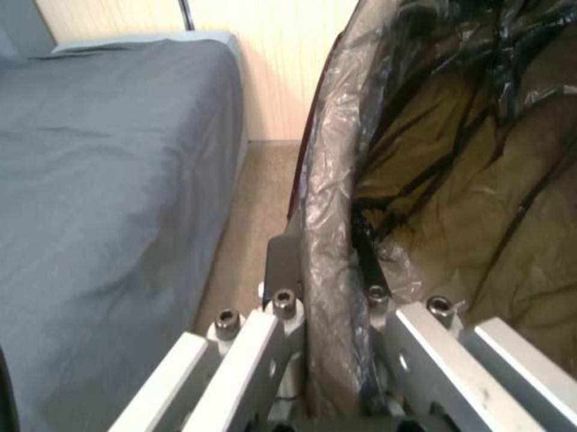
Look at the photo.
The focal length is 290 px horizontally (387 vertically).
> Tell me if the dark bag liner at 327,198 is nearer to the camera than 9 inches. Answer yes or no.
Yes
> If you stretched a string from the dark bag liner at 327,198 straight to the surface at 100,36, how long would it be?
Roughly 39.9 inches
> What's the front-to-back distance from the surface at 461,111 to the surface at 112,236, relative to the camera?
Roughly 7.2 inches
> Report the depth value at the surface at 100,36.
Roughly 33.5 inches
